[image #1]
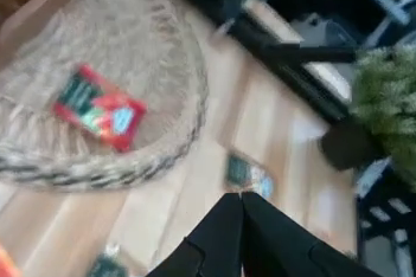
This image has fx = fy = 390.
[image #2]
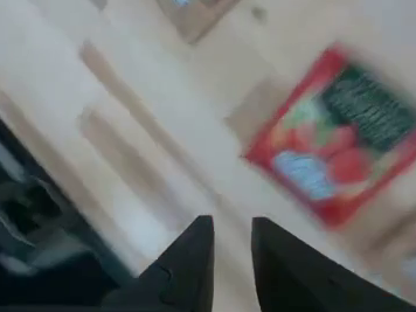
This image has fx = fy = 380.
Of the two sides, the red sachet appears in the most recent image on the right.
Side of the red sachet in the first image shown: left.
